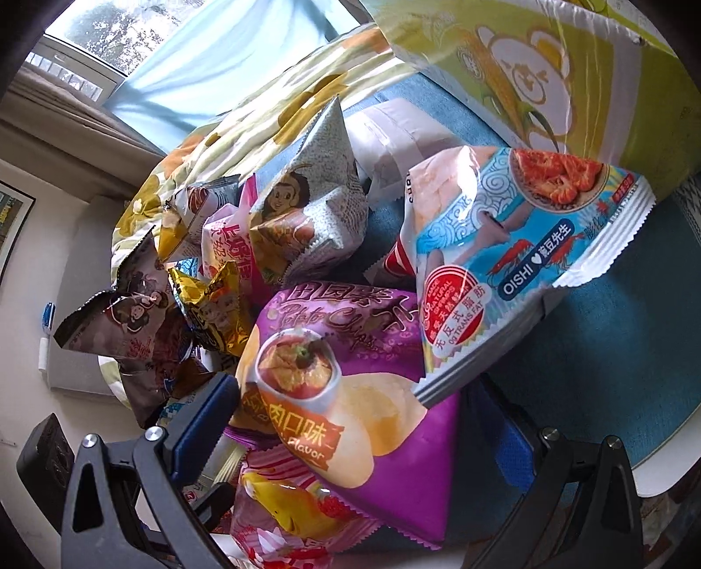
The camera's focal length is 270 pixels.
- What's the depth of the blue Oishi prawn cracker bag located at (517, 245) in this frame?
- About 60 mm.
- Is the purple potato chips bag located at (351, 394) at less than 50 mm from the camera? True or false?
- False.
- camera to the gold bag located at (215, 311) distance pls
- About 167 mm.
